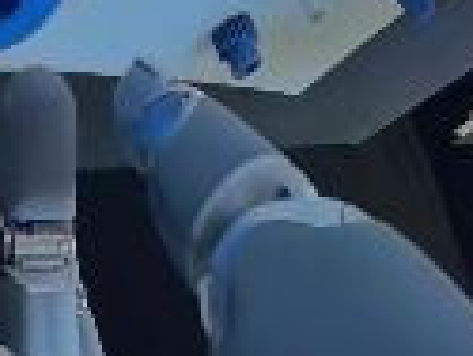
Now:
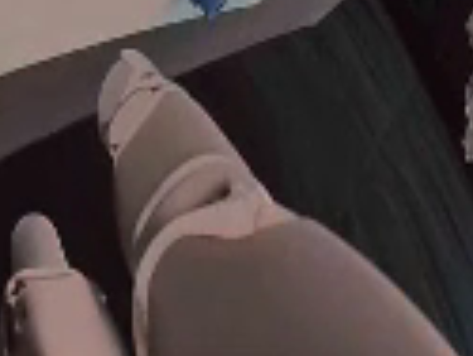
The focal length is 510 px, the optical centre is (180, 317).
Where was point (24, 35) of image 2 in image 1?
out of view
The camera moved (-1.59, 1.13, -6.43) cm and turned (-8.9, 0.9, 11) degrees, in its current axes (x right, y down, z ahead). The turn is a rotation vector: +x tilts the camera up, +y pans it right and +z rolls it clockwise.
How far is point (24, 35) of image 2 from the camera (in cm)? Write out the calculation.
Match in image 1: out of view, so can't triangulate
Depth by eye ≈ 20.2 cm
